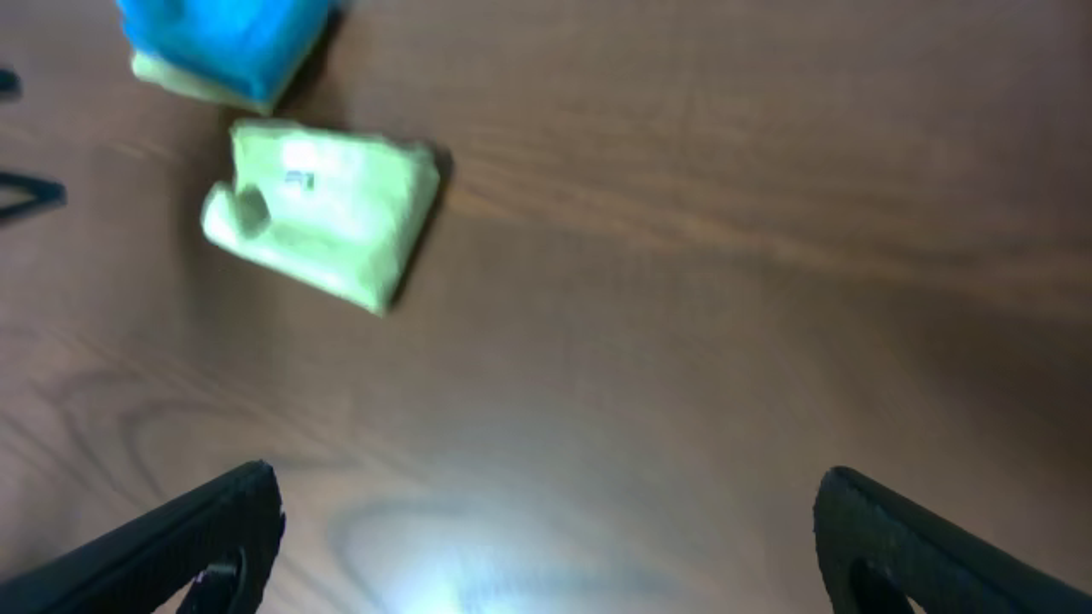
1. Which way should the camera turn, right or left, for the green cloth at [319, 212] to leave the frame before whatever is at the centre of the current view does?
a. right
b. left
a.
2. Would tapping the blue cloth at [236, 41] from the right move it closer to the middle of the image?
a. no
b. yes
a.
